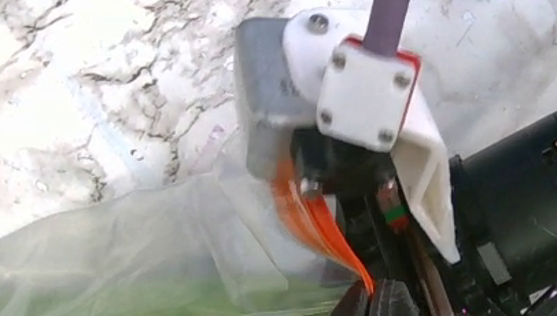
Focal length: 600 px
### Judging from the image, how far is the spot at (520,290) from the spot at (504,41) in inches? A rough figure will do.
7 inches

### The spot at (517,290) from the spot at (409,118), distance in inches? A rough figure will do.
3 inches

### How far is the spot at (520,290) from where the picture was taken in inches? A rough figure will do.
7 inches

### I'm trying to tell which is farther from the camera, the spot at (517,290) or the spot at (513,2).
the spot at (513,2)

